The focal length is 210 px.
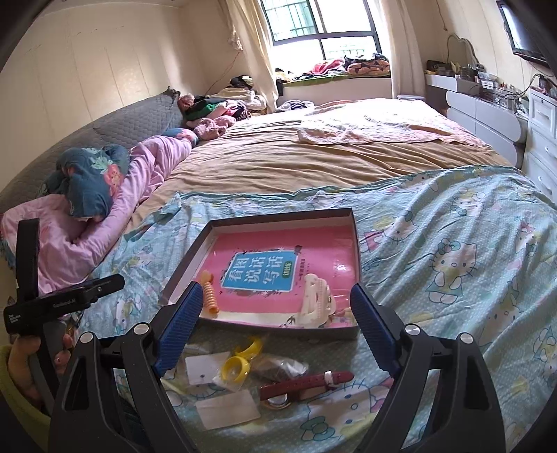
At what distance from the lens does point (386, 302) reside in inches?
9.61

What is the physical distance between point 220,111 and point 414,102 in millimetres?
1677

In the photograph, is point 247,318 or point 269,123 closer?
point 247,318

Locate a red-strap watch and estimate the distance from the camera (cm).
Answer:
(306, 382), 16.7 cm

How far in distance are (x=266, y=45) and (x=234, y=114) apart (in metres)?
1.147

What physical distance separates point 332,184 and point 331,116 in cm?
81.1

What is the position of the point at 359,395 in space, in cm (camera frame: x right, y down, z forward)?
(8.8, 17.5, 16.2)

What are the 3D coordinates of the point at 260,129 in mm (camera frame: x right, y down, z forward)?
(-99, -633, 1245)

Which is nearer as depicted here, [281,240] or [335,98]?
[281,240]

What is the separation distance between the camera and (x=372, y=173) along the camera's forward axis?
0.500 m

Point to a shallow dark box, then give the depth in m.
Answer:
(356,240), 0.314 m

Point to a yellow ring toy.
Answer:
(240, 362)

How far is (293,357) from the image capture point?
0.229m

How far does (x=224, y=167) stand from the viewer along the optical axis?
2.721 feet

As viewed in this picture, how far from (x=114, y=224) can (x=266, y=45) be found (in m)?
2.609

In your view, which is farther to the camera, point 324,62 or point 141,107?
point 324,62

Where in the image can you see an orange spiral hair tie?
[209,293]

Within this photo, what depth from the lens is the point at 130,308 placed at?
13.45 inches

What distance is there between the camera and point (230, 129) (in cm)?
154.3

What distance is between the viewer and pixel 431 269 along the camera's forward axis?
9.99 inches

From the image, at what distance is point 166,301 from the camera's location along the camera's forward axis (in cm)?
31.2
